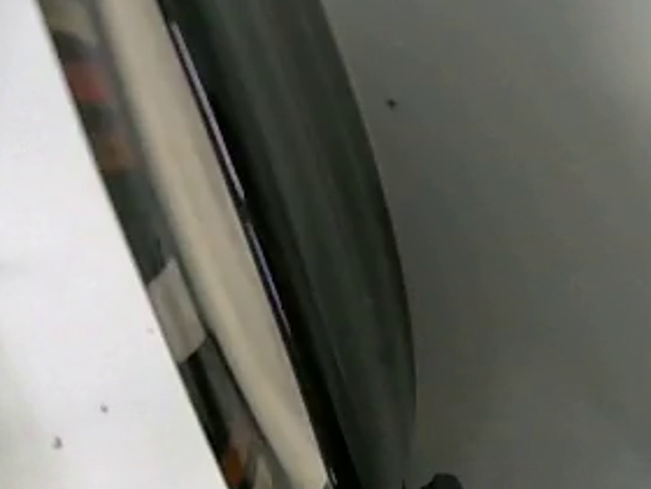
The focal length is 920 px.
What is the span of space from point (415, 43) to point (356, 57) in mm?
19

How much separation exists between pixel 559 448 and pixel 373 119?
0.276 ft

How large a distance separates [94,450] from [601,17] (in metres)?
0.255

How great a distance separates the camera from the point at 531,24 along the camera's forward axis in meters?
0.169

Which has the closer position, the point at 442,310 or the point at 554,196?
the point at 554,196

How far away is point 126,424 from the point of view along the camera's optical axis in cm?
31.7

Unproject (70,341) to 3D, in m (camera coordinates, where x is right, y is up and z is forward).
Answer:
(-0.096, -0.037, 0.356)

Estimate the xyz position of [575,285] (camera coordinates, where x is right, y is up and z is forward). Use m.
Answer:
(0.045, -0.007, 0.161)

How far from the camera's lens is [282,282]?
0.084 m

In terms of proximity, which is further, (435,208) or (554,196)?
(435,208)

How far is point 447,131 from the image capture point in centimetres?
18.7

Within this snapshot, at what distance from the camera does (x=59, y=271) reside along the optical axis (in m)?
0.362

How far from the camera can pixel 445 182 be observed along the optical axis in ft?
0.617

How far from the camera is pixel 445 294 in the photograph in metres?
0.188

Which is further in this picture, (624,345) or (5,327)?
(5,327)

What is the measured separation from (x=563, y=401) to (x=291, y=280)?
9.4 cm

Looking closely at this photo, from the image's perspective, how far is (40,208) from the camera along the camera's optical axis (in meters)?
0.375
